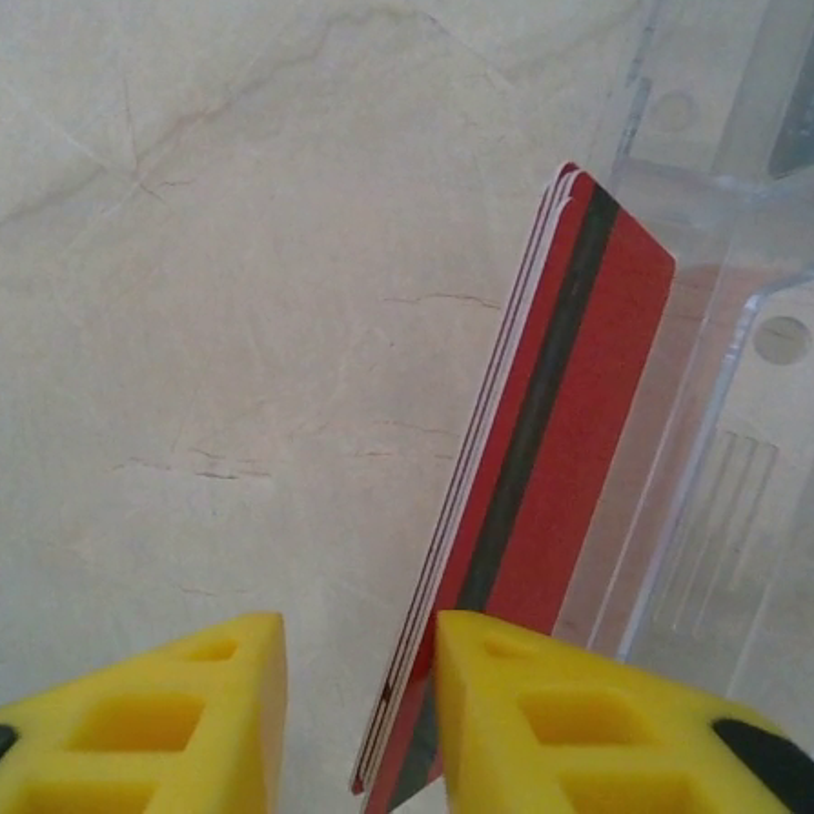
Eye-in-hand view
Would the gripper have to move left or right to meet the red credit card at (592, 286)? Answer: Right.
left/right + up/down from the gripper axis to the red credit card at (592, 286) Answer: The in-plane displacement from the gripper axis to the red credit card at (592, 286) amounts to 1.3 inches right and 1.6 inches up.
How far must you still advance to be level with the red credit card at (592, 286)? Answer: The red credit card at (592, 286) is 1.0 inches ahead.
